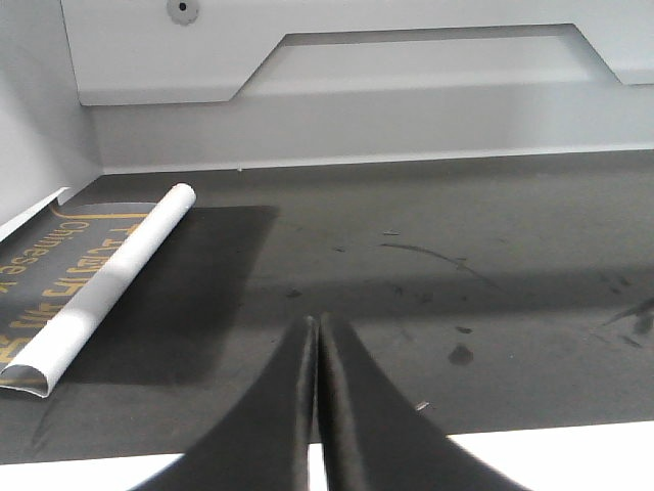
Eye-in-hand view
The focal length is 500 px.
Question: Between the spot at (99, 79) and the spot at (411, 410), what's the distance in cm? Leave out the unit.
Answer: 95.3

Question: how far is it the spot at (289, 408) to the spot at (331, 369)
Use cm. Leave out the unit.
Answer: 1.5

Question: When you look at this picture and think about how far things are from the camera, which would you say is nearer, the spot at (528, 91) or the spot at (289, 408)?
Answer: spot at (289, 408)

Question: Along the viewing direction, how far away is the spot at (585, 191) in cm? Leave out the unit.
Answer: 77.4

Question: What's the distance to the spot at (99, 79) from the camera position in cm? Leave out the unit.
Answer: 89.6

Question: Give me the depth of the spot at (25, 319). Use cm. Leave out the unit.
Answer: 47.0

